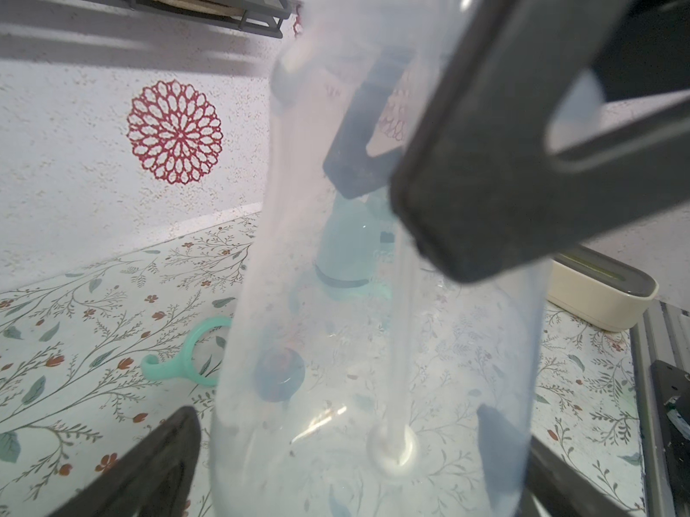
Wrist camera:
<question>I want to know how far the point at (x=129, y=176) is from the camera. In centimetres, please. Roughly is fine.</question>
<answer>~50 centimetres</answer>
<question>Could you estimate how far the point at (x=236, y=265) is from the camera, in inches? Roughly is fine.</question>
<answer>~20 inches</answer>
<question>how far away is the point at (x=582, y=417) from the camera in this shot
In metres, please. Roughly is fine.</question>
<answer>~0.33 metres</answer>
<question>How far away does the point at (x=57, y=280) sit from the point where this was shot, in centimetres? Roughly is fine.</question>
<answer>~42 centimetres</answer>
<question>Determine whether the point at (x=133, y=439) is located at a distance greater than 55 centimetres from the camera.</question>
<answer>no</answer>
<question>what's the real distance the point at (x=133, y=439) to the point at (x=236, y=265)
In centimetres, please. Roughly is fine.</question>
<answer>~27 centimetres</answer>
